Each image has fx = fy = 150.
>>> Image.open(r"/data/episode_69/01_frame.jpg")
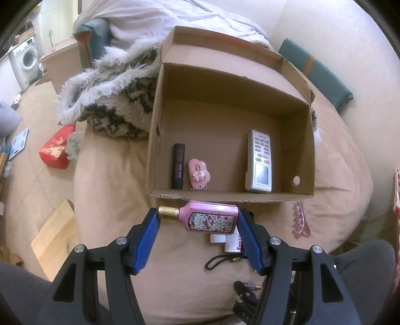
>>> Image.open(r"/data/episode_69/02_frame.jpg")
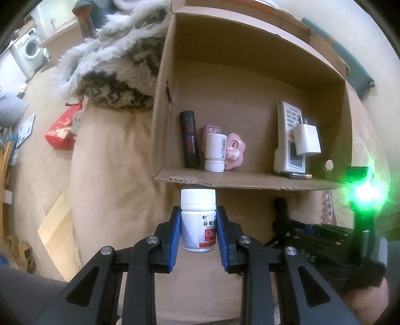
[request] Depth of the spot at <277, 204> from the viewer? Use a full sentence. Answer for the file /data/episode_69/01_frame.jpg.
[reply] The estimated depth of the spot at <277, 204> from the camera is 282 mm.
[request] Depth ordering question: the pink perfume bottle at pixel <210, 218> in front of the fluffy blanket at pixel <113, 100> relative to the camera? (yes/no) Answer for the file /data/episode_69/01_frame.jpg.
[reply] Yes.
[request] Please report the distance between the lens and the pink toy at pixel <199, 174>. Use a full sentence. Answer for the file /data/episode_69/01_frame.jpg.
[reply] Seen from the camera, the pink toy at pixel <199, 174> lies at a depth of 255 mm.
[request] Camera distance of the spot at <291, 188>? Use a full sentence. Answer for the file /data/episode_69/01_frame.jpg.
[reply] The spot at <291, 188> sits 278 mm from the camera.
